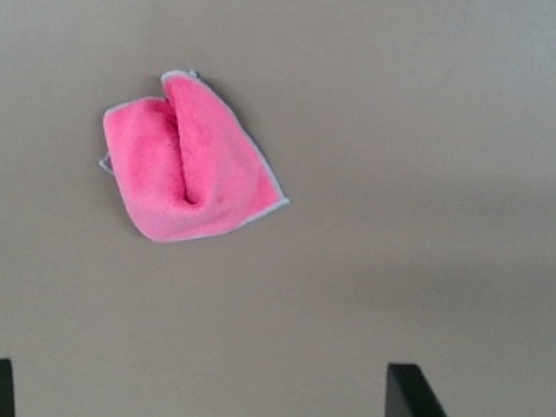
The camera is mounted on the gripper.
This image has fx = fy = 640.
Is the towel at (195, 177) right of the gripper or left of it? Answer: Left.
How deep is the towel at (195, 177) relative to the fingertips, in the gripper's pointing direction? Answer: 35.9 cm.
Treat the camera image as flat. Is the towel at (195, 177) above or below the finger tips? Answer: Above.
